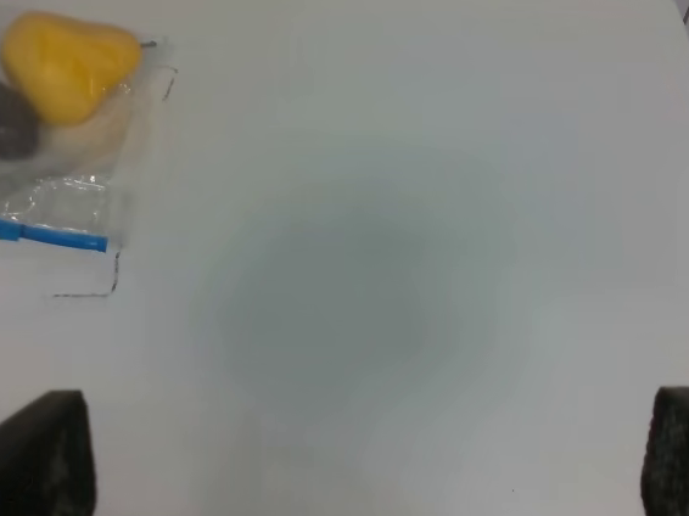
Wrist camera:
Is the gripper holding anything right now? No, nothing
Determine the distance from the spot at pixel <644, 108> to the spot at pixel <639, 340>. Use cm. 22.1 cm
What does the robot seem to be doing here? It isn't clear from this one photo, but the open gripper is over a mostly empty white surface, perhaps about to handle the clear bag.
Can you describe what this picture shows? A mostly bare white surface with some black marks drawn on it, a clear plastic bag with a blue strip and yellow and dark items at the upper left, and dark gripper fingers at the lower left and right edges.
